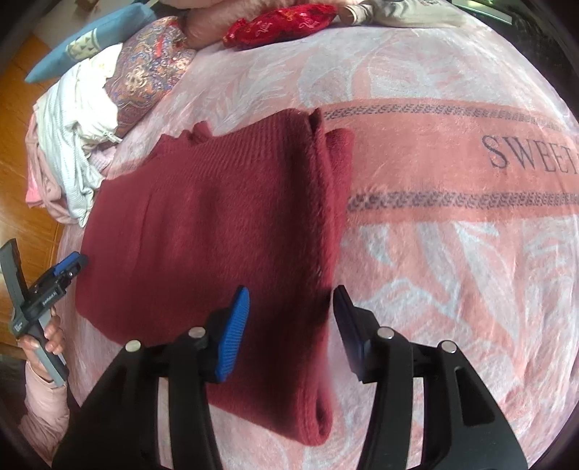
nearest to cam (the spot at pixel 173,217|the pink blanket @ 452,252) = pink blanket @ 452,252
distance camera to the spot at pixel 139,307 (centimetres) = 18.9
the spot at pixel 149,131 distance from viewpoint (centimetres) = 38.2
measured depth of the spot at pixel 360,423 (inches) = 4.6
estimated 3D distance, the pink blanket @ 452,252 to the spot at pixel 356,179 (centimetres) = 9.8
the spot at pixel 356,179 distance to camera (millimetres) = 176
